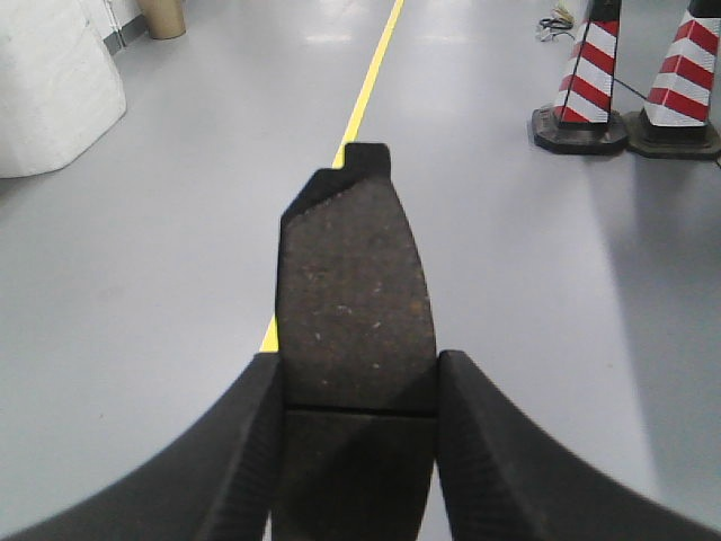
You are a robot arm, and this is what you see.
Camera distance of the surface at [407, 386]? Approximately 0.123 metres
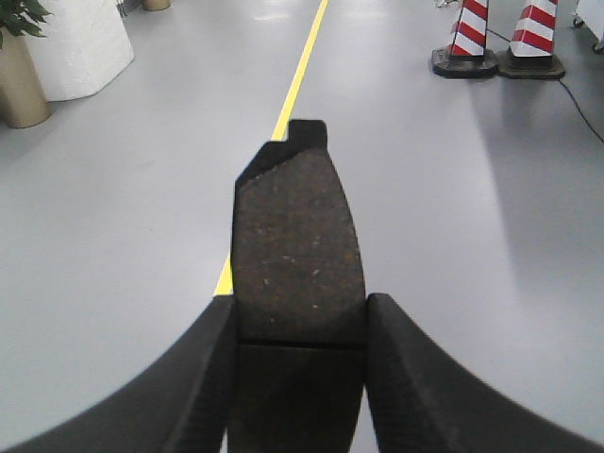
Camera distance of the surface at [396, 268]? Approximately 1.601 metres
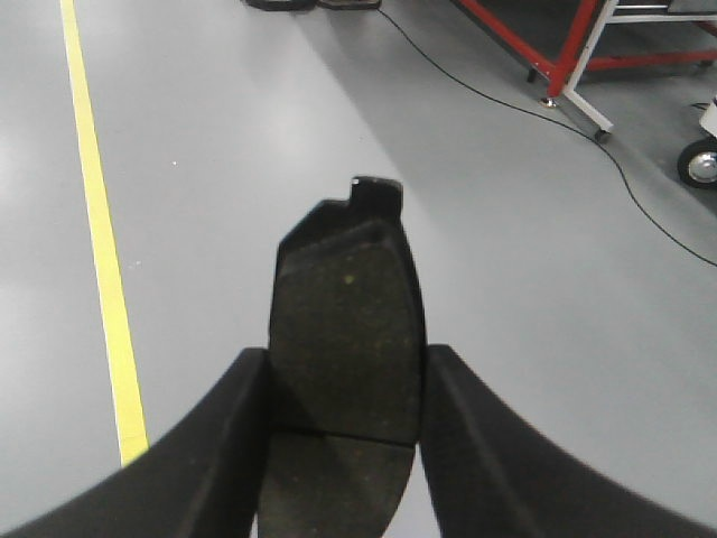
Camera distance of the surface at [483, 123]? Approximately 2.255 metres
